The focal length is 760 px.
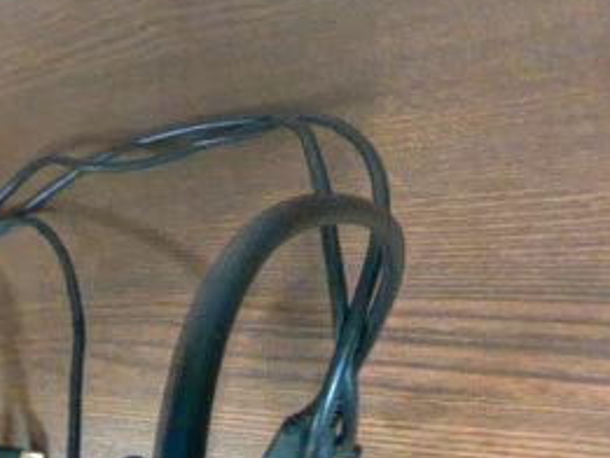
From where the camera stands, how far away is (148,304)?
1.257 feet

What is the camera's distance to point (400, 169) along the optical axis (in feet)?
1.075

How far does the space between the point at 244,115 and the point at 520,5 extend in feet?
0.421

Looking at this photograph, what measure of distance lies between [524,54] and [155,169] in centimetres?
18.4

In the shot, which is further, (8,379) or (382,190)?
(8,379)

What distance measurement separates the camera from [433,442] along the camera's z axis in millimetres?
308

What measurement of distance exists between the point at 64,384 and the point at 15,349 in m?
0.046

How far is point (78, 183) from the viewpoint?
41.6 cm

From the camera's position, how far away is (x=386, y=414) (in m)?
0.319

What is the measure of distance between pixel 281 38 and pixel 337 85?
0.040 m

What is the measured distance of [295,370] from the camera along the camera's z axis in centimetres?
33.9

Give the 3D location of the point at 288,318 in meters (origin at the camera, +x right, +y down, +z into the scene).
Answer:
(-0.008, 0.040, 0.344)

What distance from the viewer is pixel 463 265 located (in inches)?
12.22

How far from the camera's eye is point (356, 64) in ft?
1.122

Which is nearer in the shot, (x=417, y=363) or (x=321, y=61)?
(x=417, y=363)

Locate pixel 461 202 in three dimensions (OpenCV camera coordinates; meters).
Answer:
(0.060, -0.011, 0.314)

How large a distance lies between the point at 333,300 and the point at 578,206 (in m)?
0.099

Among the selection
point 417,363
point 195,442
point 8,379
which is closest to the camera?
point 195,442

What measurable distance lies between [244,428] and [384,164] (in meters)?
0.135

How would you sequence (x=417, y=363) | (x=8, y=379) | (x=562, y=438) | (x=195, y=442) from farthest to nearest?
(x=8, y=379), (x=417, y=363), (x=562, y=438), (x=195, y=442)

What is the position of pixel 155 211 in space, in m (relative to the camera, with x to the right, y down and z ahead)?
(-0.078, -0.009, 0.387)

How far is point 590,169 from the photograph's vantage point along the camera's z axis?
29.3cm
